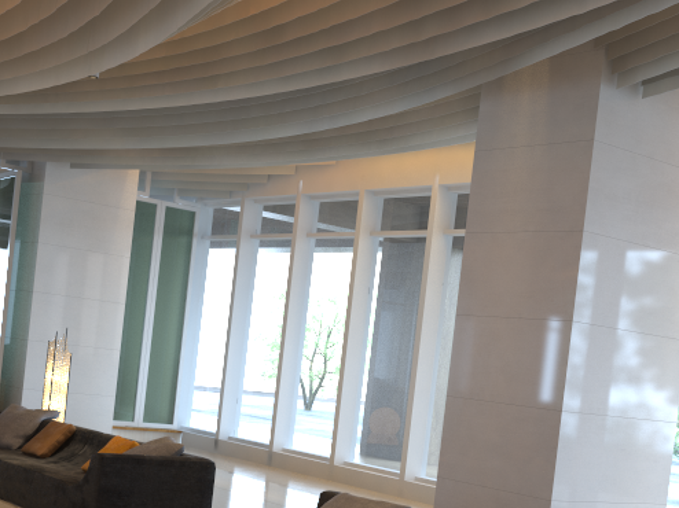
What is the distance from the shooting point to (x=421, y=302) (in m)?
13.6

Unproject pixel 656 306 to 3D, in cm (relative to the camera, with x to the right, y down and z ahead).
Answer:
(231, 37, 877)

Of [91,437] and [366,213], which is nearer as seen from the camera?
[91,437]

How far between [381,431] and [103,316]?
452 cm

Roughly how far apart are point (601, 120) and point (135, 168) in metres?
8.47

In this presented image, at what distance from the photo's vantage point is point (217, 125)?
42.2ft

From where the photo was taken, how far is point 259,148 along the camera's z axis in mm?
13756

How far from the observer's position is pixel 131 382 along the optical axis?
1740cm

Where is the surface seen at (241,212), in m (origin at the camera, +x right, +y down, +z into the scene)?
(-1.31, -0.55, 17.10)

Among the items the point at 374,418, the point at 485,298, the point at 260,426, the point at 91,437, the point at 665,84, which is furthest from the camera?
the point at 260,426

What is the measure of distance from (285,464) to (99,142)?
175 inches

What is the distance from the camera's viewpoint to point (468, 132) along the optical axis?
421 inches

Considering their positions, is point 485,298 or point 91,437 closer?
point 485,298

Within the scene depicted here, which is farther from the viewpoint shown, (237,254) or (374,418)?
(237,254)

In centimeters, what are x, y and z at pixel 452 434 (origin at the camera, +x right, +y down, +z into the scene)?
(85, 136, 911)

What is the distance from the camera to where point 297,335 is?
1586cm

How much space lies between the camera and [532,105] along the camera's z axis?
8.95 metres

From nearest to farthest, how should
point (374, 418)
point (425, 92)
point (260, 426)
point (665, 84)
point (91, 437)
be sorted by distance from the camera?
1. point (665, 84)
2. point (425, 92)
3. point (91, 437)
4. point (374, 418)
5. point (260, 426)

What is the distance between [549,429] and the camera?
8.29 meters

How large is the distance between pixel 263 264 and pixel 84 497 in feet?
27.6

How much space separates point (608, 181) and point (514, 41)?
1.14m

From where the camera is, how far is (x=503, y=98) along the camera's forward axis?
363 inches

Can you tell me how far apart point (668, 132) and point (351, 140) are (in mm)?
4233
